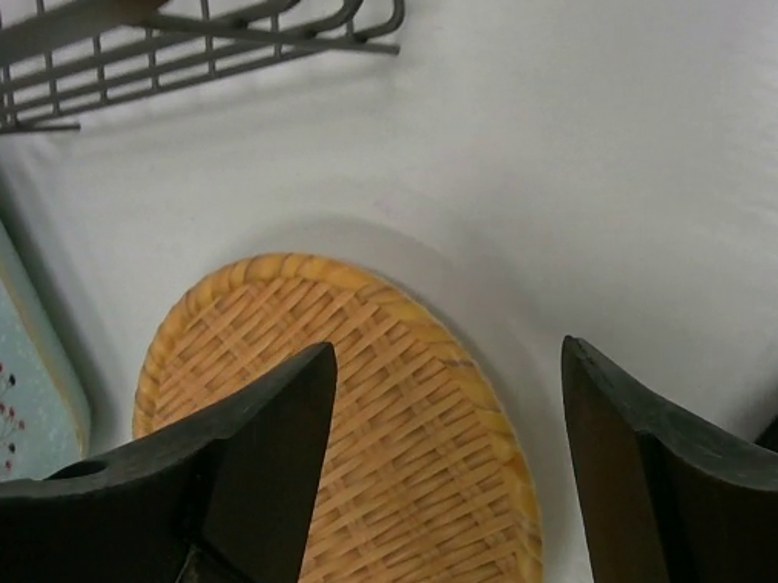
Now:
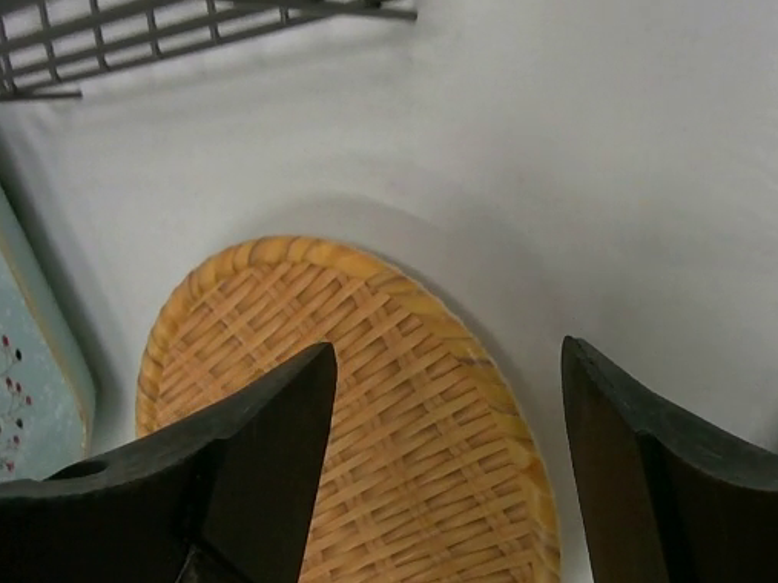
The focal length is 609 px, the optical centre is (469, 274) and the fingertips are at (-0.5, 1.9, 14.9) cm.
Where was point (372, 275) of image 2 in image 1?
[361, 286]
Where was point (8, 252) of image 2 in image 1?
[7, 279]
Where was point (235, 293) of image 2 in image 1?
[231, 310]
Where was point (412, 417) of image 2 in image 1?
[400, 421]
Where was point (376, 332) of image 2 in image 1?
[366, 340]
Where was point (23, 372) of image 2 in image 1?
[17, 396]
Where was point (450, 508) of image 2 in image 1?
[438, 506]
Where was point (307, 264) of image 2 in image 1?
[300, 279]
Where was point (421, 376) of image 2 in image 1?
[408, 381]
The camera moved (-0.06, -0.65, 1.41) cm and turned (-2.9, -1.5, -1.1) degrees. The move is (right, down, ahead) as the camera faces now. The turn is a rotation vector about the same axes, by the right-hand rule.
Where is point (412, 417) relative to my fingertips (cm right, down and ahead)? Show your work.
Same point in image 1: (400, 421)
Lens distortion: small
Without the rotation = (400, 421) rotated by (2.9, 1.5, 1.1) degrees = (414, 387)
Parallax in y = 387 - 417 = -30 px
Pixels from centre = 387 - 274 = 113 px
Depth = (focal length * move down - pixels from centre * move ahead) / parallax = (609 * (-0.65) - 113 * 1.41) / (-30) = (-395.85 - 159.33) / (-30) = -555.18 / (-30) = 18.5 cm
Right of the camera = (x - centre x) * depth / focal length = (412 - 469) * 18.5 / 609 = -1.7 cm
Down from the camera = (y - centre y) * depth / focal length = (417 - 274) * 18.5 / 609 = 4.3 cm
From the fingertips = (right, down, depth) - fingertips = (-1.7, 4.3, 18.5) - (-0.5, 1.9, 14.9) = (-1.2, 2.4, 3.6) cm
Between the fingers? no
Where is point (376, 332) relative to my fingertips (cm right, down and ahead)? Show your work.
Same point in image 1: (366, 340)
Lens distortion: small
Without the rotation = (366, 340) rotated by (2.9, 1.5, 1.1) degrees = (382, 307)
Parallax in y = 307 - 332 = -25 px
Pixels from centre = 307 - 274 = 33 px
Depth = (focal length * move down - pixels from centre * move ahead) / parallax = (609 * (-0.65) - 33 * 1.41) / (-25) = (-395.85 - 46.53) / (-25) = -442.38 / (-25) = 17.7 cm
Right of the camera = (x - centre x) * depth / focal length = (376 - 469) * 17.7 / 609 = -2.7 cm
Down from the camera = (y - centre y) * depth / focal length = (332 - 274) * 17.7 / 609 = 1.7 cm
From the fingertips = (right, down, depth) - fingertips = (-2.7, 1.7, 17.7) - (-0.5, 1.9, 14.9) = (-2.2, -0.2, 2.8) cm
Between the fingers? no
